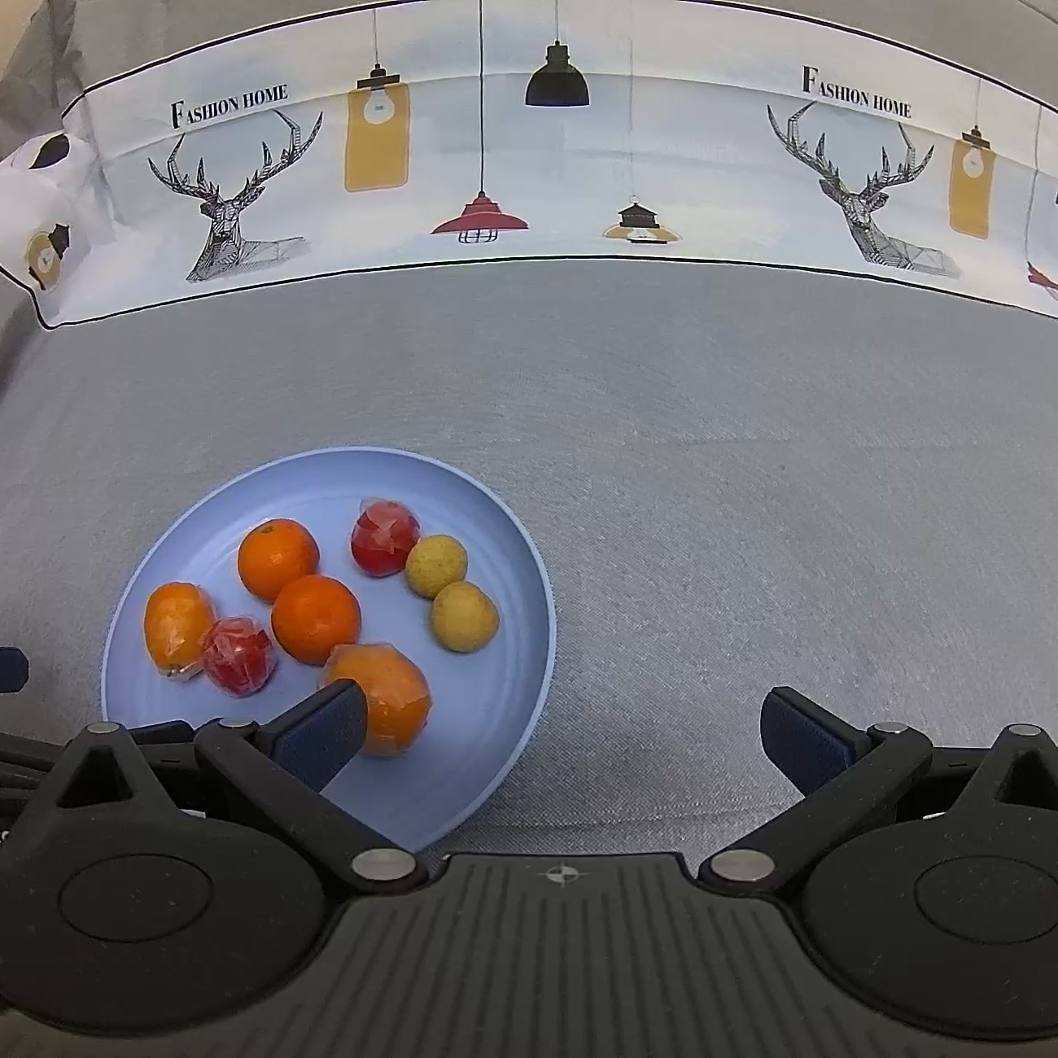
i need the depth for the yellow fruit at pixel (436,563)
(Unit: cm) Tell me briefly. 24.3 cm, roughly.
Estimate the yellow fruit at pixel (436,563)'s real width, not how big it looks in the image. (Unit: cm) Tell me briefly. Looks like 2.7 cm.
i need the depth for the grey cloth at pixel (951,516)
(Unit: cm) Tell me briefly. Close to 28.5 cm.
